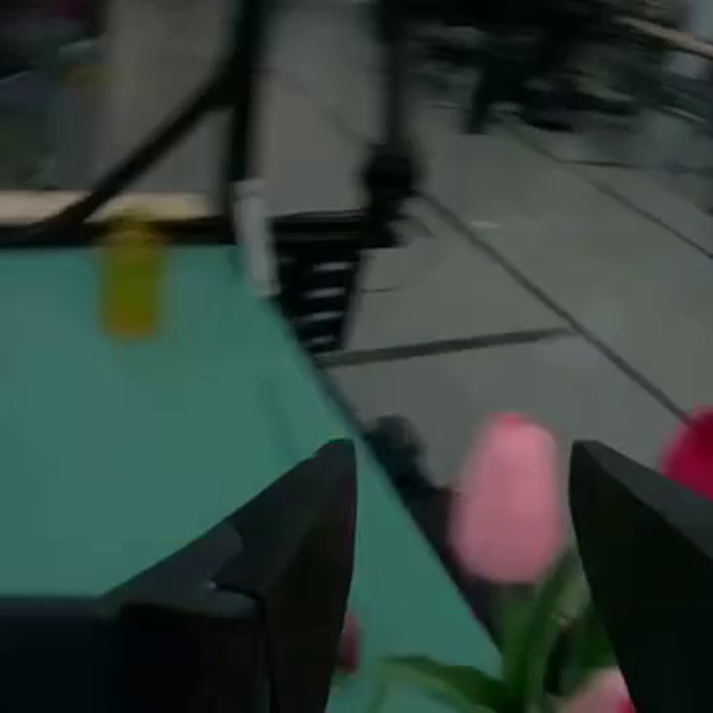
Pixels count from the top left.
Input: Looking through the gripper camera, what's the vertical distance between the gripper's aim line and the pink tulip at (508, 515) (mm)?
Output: down 38 mm
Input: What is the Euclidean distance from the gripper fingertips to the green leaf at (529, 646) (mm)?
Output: about 100 mm
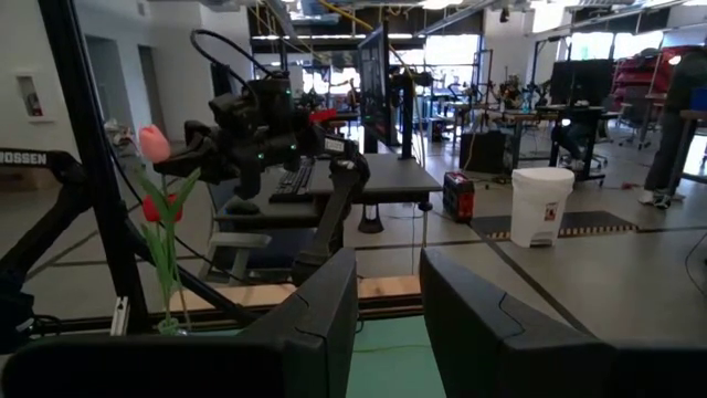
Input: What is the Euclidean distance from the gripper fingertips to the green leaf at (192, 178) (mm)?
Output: about 418 mm
